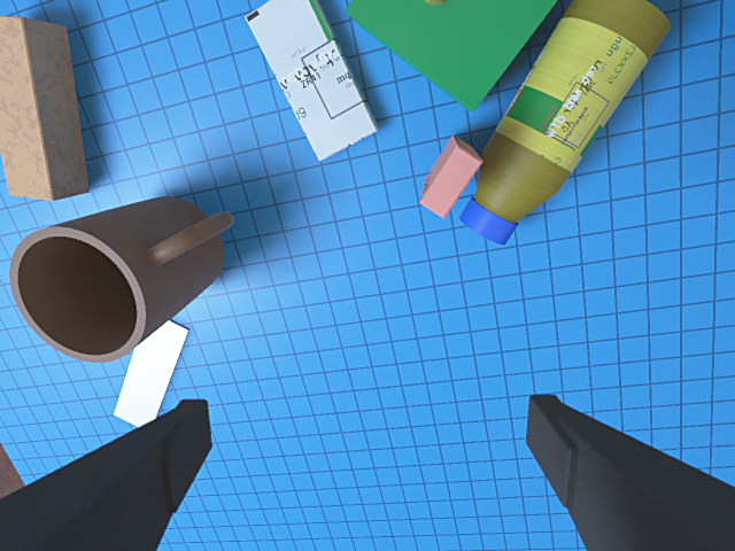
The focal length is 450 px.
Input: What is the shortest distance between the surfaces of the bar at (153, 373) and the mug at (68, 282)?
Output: 21mm.
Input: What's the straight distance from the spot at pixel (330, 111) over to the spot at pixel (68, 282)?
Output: 182mm.
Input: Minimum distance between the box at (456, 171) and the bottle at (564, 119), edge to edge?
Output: 5mm.
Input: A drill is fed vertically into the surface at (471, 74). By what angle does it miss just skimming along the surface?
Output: 90°.
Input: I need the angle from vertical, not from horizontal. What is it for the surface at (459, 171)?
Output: 90°.
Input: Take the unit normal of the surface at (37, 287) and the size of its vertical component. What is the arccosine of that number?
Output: 90°.
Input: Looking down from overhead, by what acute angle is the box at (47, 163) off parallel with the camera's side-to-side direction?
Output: 85°.
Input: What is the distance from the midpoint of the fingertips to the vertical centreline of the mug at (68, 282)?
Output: 166mm.
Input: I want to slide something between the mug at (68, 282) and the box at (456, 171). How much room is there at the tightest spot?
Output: 108mm.
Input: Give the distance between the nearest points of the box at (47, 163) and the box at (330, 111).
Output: 118mm.
